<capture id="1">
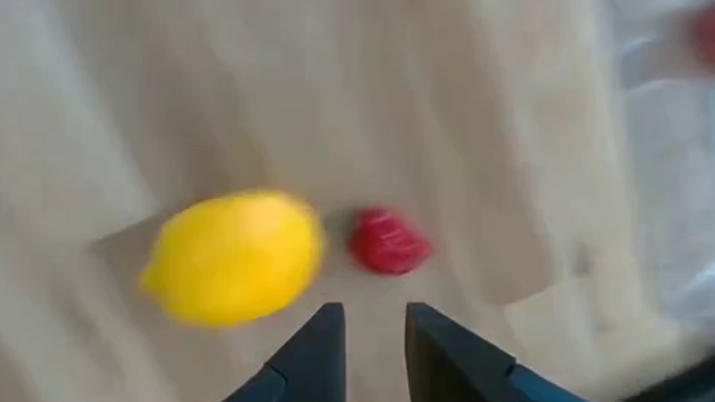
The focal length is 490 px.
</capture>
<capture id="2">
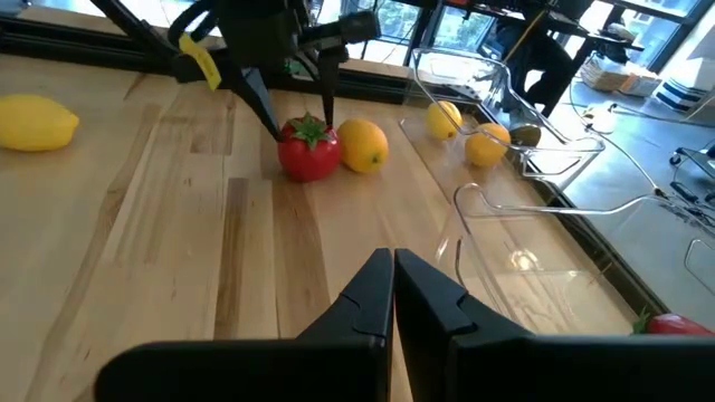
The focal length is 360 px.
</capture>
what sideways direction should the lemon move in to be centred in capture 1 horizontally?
right
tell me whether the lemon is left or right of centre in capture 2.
left
